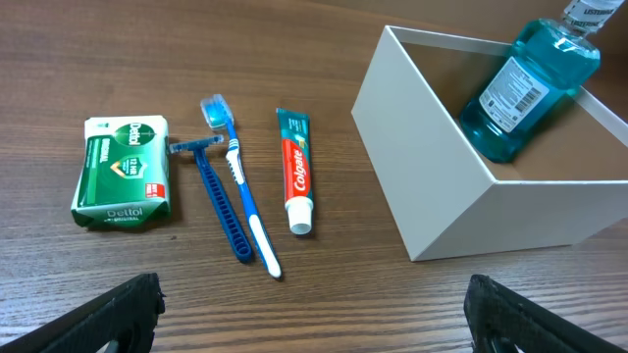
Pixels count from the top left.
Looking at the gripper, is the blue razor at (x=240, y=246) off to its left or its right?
left

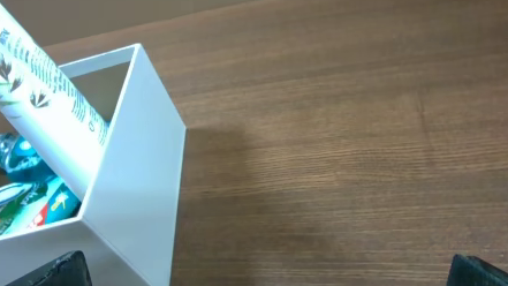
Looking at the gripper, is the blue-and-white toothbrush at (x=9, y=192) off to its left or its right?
left

